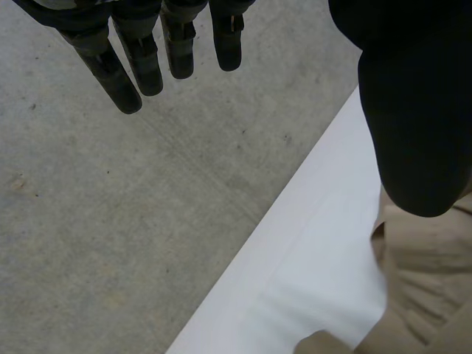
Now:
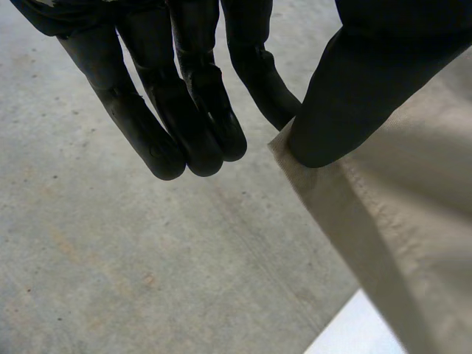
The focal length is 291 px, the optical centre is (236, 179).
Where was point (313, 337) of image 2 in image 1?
[251, 228]
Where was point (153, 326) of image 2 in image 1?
[36, 242]
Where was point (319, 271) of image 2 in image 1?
[251, 154]
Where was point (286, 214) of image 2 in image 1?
[202, 89]
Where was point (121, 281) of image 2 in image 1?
out of view
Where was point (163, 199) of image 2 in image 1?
[19, 73]
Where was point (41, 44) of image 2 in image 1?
out of view
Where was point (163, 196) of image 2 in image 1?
[18, 68]
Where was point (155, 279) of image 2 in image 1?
[29, 182]
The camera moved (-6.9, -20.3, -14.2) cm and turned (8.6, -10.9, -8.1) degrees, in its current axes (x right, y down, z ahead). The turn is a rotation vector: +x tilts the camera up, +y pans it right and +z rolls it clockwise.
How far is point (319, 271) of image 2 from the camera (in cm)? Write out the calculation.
In image 1: (251, 154)
Lens distortion: small
Without the rotation = (251, 154) rotated by (-8.6, 10.9, 8.1) degrees = (308, 204)
Disparity in y = 204 − 271 = -67 px
Pixels from centre = 204 − 179 = 25 px
Depth = (focal length × move down − pixels from centre × move ahead) / disparity = (291 × (-20.3) − 25 × (-14.2)) / (-67) = (-5907.3 − (-355)) / (-67) = -5552.3 / (-67) = 82.9 cm
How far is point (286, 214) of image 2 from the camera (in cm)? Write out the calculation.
In image 1: (202, 89)
Lens distortion: small
Without the rotation = (202, 89) rotated by (-8.6, 10.9, 8.1) degrees = (267, 135)
Disparity in y = 135 − 214 = -79 px
Pixels from centre = 135 − 179 = -44 px
Depth = (focal length × move down − pixels from centre × move ahead) / disparity = (291 × (-20.3) − (-44) × (-14.2)) / (-79) = (-5907.3 − 624.8) / (-79) = -6532.1 / (-79) = 82.7 cm
